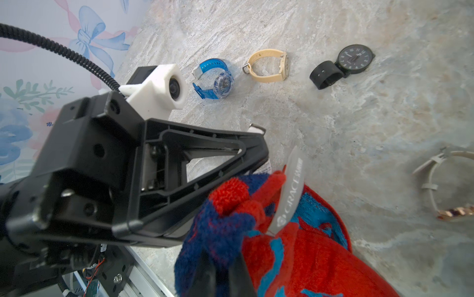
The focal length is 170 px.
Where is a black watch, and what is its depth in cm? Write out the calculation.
Location: (356, 56)
Edge pixels: (311, 80), (371, 50)
Size in the image = sqrt((371 - 311)**2 + (80 - 50)**2) = 67 px
Real size ~ 8.6 cm
Distance = focal length * real size / size in the image = 170 * 8.6 / 67 = 21.8 cm
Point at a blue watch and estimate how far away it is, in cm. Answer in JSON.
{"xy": [221, 90], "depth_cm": 28.8}
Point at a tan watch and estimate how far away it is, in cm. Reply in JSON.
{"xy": [265, 53], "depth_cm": 28.3}
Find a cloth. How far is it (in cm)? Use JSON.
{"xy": [305, 263], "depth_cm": 17.8}
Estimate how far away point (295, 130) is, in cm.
24.4
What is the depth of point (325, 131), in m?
0.227
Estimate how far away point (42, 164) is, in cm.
7.2
